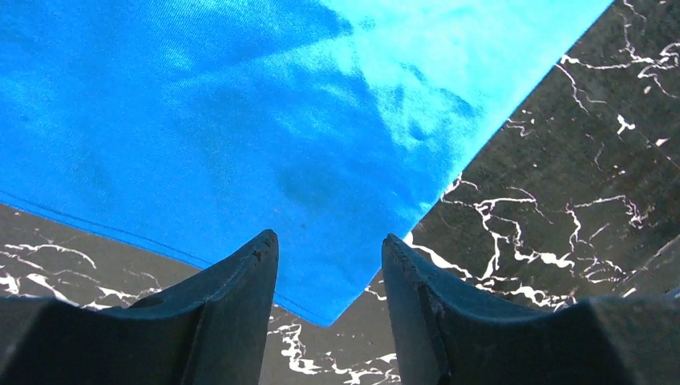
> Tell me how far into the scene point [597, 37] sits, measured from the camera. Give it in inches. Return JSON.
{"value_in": 6.5}
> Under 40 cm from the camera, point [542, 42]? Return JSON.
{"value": true}
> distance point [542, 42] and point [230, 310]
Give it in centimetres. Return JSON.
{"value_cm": 17.5}
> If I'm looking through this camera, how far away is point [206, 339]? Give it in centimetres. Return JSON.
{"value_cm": 6.5}
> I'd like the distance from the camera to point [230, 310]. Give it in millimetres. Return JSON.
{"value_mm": 80}
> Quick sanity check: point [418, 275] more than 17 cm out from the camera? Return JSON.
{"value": false}
